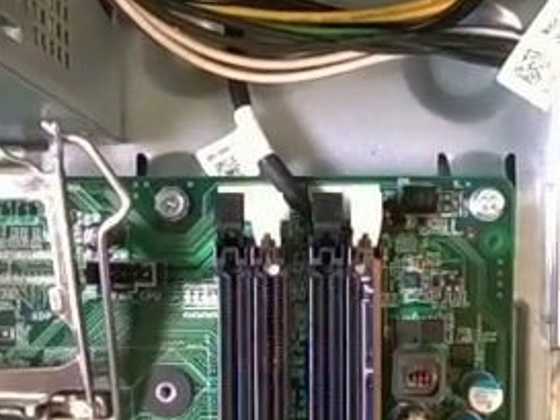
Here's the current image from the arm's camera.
whats closer to the camera the surface at 25,234 or the surface at 56,199
Reply in plain English. Answer: When the surface at 25,234 and the surface at 56,199 are compared by distance to the camera, the closer is the surface at 56,199.
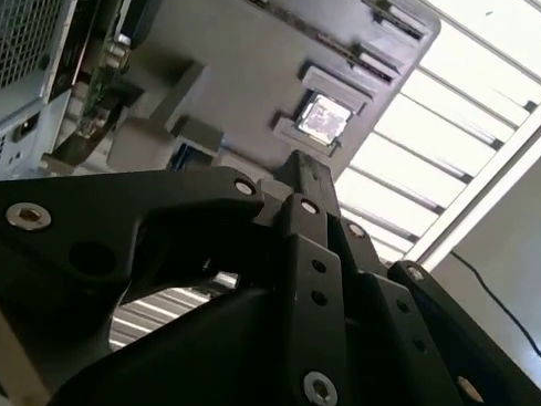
whats closer to the camera the surface at 44,316 or the surface at 320,230
Reply in plain English. Answer: When the surface at 44,316 and the surface at 320,230 are compared by distance to the camera, the closer is the surface at 44,316.
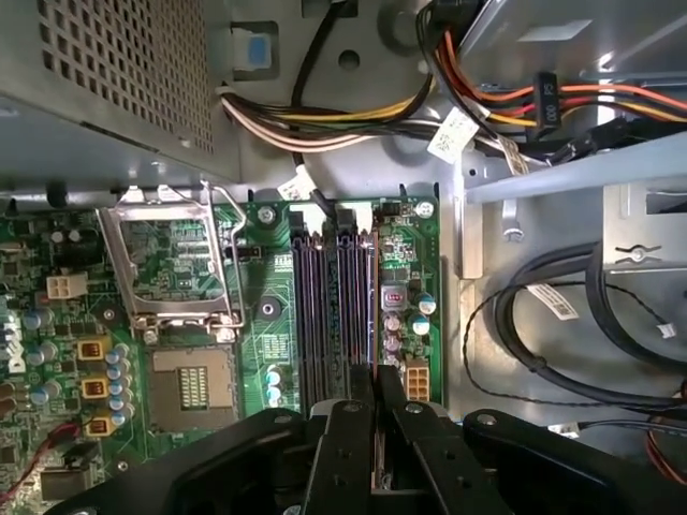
whats closer to the camera the surface at 280,146 or the surface at 582,487
Reply in plain English. Answer: When the surface at 280,146 and the surface at 582,487 are compared by distance to the camera, the closer is the surface at 582,487.
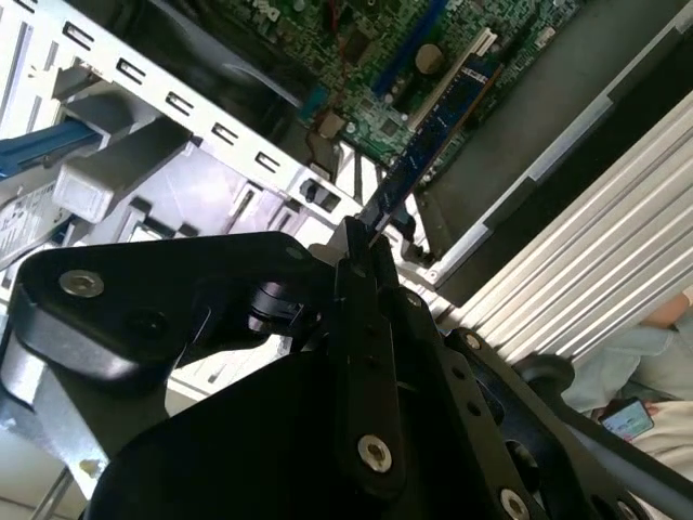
whats closer to the camera the surface at 238,145 or the surface at 618,444
Reply in plain English. Answer: When the surface at 238,145 and the surface at 618,444 are compared by distance to the camera, the closer is the surface at 238,145.
